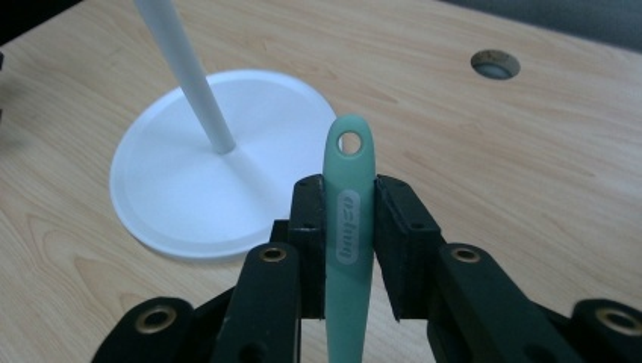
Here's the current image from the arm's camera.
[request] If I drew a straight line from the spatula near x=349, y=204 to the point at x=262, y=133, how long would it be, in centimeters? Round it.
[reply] 21 centimeters
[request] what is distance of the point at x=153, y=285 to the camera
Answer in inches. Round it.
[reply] 10 inches
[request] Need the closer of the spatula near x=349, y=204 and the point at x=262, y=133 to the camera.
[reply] the spatula near x=349, y=204
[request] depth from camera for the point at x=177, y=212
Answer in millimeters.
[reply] 263 millimeters
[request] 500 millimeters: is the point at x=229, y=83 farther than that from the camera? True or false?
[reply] false
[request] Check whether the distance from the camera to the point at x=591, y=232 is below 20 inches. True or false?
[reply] true
